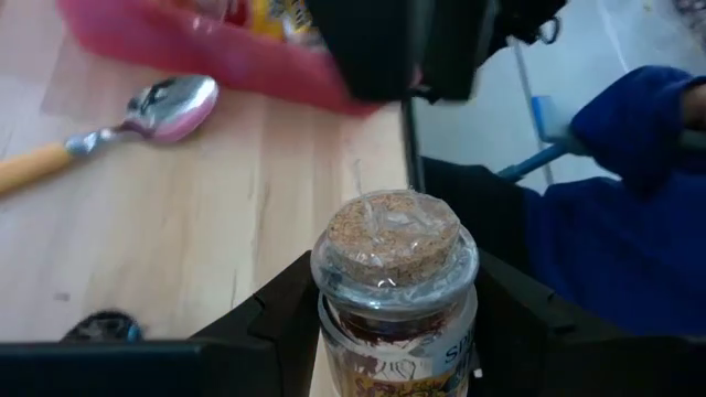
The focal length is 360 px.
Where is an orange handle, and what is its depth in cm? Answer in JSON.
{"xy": [23, 169], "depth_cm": 19.4}
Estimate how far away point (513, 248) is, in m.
0.648
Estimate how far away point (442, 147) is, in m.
1.707
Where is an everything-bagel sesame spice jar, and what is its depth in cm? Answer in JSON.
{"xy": [395, 253], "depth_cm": 7.3}
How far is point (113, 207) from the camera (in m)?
0.215
